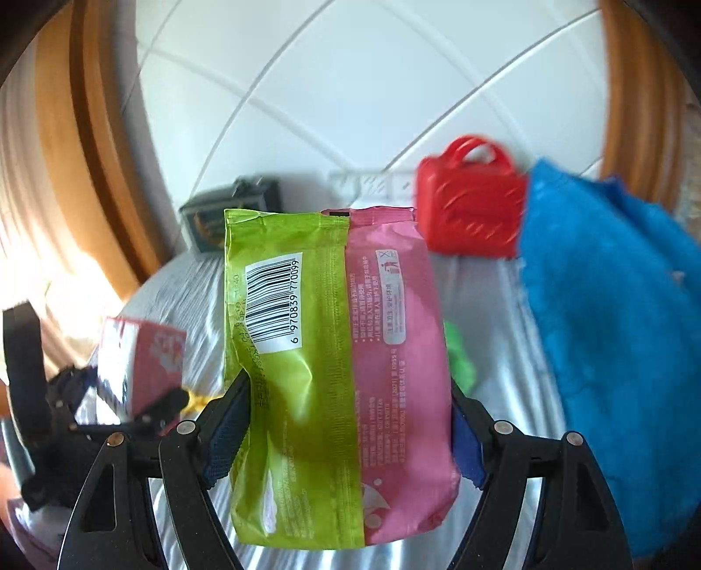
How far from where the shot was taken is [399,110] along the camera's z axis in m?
0.520

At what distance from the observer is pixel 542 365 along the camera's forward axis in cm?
34.7

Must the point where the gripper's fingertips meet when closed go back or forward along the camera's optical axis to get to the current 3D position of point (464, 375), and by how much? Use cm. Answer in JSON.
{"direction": "forward", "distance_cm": 23.9}

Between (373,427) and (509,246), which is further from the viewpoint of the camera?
(509,246)

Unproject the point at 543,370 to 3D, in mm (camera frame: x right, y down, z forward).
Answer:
(321, 118, 340)

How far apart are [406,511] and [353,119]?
0.690m

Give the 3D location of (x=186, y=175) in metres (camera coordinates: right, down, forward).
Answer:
(-0.468, -0.364, 0.642)

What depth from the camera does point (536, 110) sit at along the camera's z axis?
1.447ft

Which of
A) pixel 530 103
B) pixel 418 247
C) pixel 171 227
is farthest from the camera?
pixel 171 227

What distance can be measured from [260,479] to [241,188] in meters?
0.651

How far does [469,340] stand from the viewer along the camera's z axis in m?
0.425

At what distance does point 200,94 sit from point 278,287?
0.741 m

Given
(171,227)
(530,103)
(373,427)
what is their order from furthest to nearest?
(171,227)
(530,103)
(373,427)

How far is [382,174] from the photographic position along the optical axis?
631mm

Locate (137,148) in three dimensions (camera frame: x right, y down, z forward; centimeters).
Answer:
(-65.1, -47.0, 56.2)

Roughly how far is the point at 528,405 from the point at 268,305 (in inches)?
15.65

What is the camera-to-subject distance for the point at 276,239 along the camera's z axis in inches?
4.44

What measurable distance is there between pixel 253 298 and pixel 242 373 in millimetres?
30

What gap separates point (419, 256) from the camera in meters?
0.116

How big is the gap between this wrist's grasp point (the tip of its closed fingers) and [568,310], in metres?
0.321

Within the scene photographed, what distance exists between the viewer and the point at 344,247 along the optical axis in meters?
0.114

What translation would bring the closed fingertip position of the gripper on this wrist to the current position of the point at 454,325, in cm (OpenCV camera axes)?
(19.5, 1.3, 32.4)

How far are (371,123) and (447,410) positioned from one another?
2.138 feet

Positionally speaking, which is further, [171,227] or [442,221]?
[171,227]

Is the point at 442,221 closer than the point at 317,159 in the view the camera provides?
Yes

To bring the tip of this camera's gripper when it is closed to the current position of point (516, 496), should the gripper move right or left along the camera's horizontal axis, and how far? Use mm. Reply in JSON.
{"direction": "right", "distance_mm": 38}

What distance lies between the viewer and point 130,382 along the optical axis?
12.6 cm
